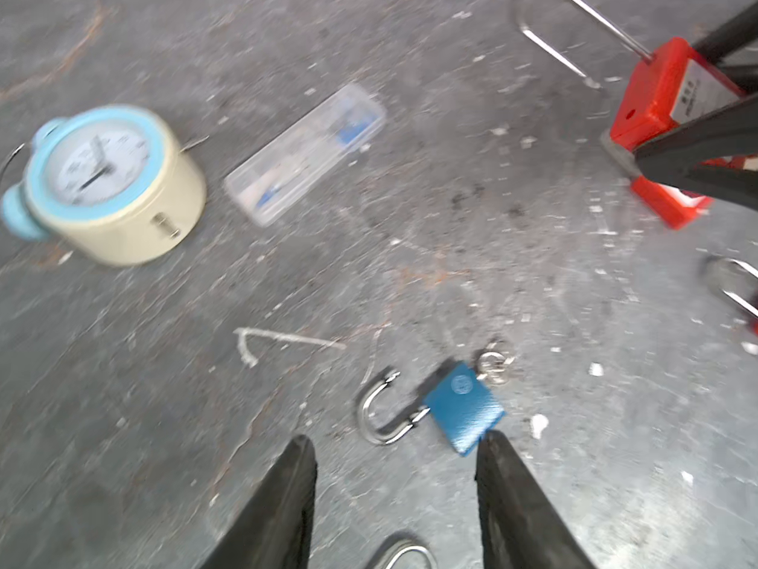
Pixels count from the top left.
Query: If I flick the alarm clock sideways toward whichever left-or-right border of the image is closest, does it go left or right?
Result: left
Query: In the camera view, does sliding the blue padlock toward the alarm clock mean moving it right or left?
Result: left
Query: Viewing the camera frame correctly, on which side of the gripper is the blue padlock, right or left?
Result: right
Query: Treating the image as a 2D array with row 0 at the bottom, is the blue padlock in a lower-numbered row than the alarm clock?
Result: yes
